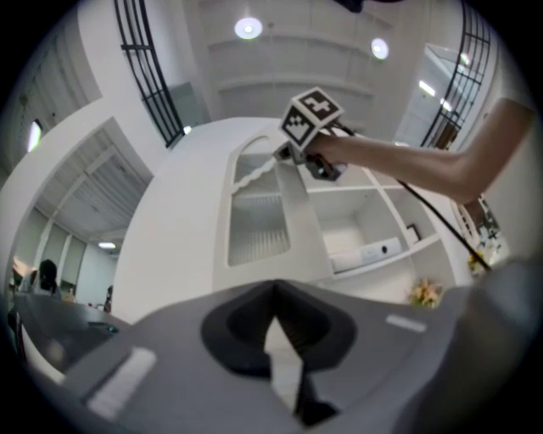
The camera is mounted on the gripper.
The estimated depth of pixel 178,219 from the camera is 73.0 cm.
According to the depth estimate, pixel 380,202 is 48.5 cm from the camera.
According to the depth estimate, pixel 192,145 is 133.6 cm from the camera.
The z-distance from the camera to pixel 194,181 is 91.6 cm.
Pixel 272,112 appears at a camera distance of 387.9 cm.
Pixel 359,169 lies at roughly 59.8 cm from the camera.
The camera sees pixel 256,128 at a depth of 145.4 cm.
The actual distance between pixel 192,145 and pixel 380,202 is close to 192.9 cm.
